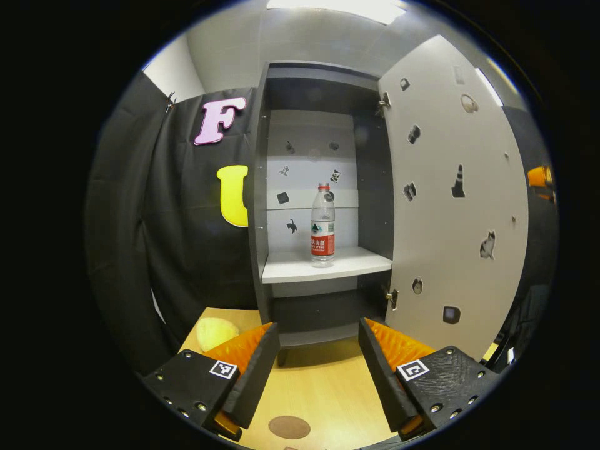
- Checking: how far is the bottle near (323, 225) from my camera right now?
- 0.476 metres
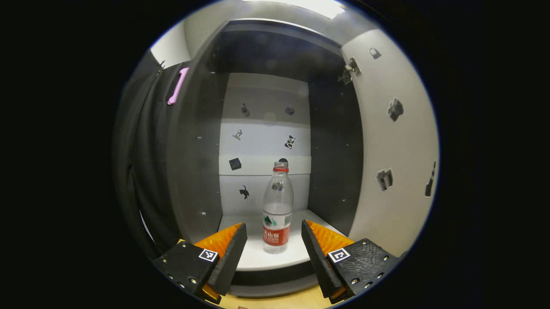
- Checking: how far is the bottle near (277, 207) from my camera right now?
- 0.232 metres
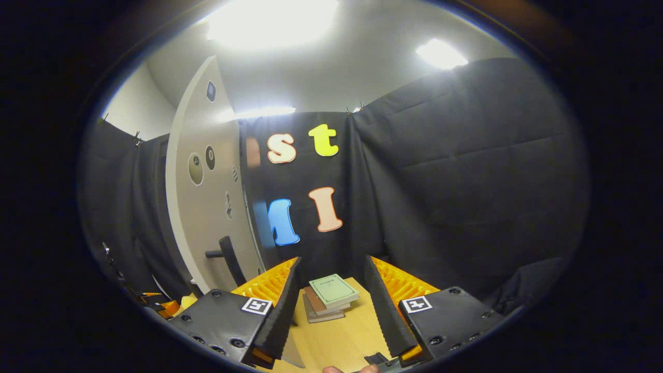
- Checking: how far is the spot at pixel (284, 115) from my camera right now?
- 1.087 metres
